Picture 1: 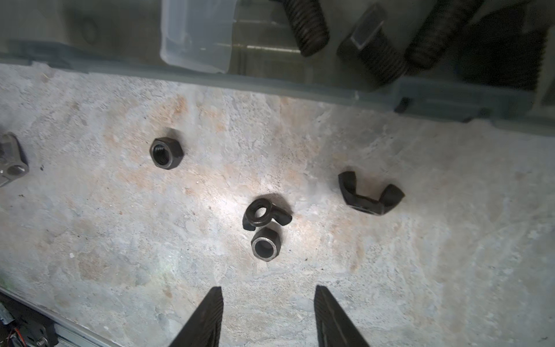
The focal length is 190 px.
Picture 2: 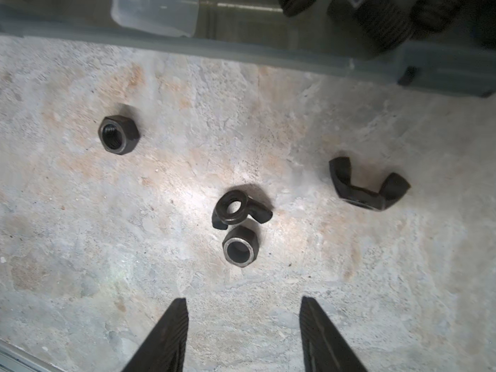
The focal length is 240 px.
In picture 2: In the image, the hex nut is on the left.
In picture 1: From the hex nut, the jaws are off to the right as seen in the photo.
